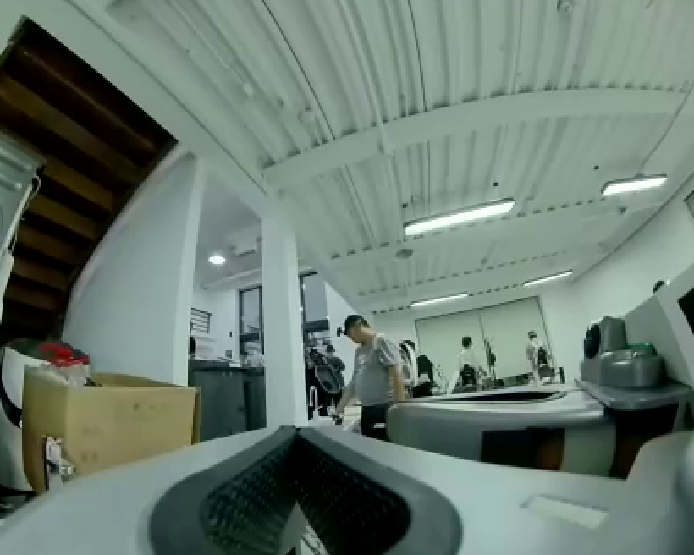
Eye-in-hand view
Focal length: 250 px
Operator: How far is the point at (x=143, y=237) from where the picture was taken?
A) 0.14 metres B) 0.29 metres C) 0.64 metres D) 1.37 metres
Robot: D) 1.37 metres
Operator: How much farther away does the point at (x=378, y=190) sit than the point at (x=398, y=131)?
A) 0.37 metres B) 1.65 metres C) 0.78 metres
Robot: C) 0.78 metres
Operator: Give an estimate of the distance between the point at (x=378, y=190) and the point at (x=398, y=131).
A) 0.81 metres B) 0.39 metres
Robot: A) 0.81 metres
Operator: Please tell me the depth of the point at (x=275, y=126) as seen from the camera.
A) 0.96 metres B) 0.54 metres C) 0.31 metres D) 1.68 metres
Robot: D) 1.68 metres
Operator: Along the viewing direction, how far away is the point at (x=469, y=203)?
A) 1.97 metres B) 2.88 metres C) 1.35 metres
Robot: B) 2.88 metres
Operator: What's the distance from my viewpoint to the point at (x=483, y=239)?
A) 11.26 metres B) 6.20 metres C) 20.43 metres D) 3.42 metres
Robot: D) 3.42 metres
Operator: Let me know the depth of the point at (x=180, y=349).
A) 1.01 metres B) 1.84 metres
Robot: A) 1.01 metres
